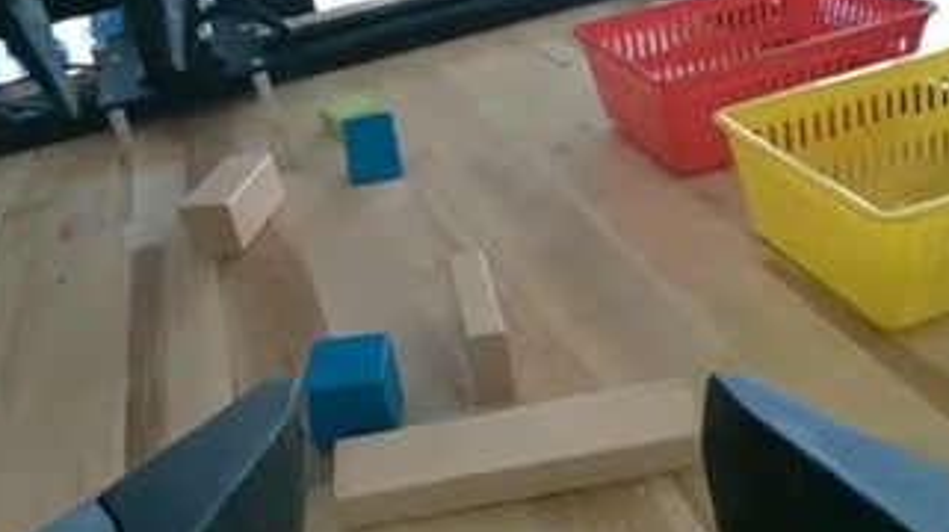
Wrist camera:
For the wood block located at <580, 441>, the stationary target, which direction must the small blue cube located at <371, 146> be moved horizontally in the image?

Right

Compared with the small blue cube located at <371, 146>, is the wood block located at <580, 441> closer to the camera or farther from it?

Closer

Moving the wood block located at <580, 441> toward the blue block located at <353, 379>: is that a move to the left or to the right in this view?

Left

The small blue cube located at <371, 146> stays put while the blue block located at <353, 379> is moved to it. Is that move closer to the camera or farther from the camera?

Farther

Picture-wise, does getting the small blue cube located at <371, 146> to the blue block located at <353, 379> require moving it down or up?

Down

